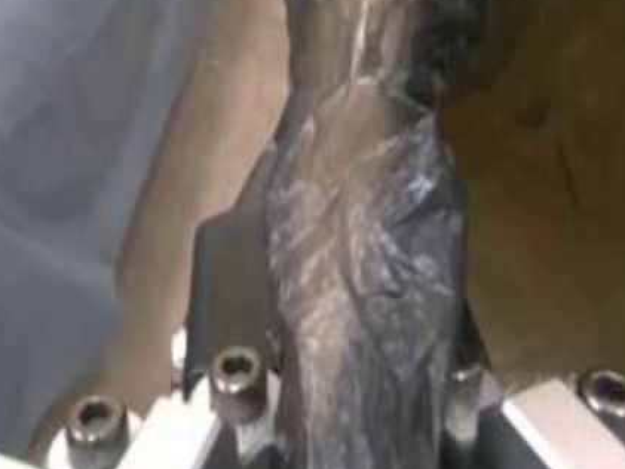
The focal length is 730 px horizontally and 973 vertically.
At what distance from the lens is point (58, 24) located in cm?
53.2

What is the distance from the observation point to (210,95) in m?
0.963

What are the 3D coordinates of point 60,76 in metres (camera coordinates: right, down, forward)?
(-0.192, -0.089, 0.529)

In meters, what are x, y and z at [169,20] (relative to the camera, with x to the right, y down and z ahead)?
(-0.145, -0.162, 0.714)

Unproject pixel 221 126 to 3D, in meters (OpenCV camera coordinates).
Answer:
(-0.119, -0.104, 0.926)

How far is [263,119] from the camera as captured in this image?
3.075 ft

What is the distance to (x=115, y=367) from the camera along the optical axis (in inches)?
27.79

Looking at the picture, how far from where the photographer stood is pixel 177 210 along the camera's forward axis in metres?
0.837

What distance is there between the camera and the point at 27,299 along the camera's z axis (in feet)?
1.559

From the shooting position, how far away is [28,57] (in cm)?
50.1

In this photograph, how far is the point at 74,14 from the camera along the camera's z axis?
21.62 inches

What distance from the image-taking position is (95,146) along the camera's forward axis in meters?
0.578
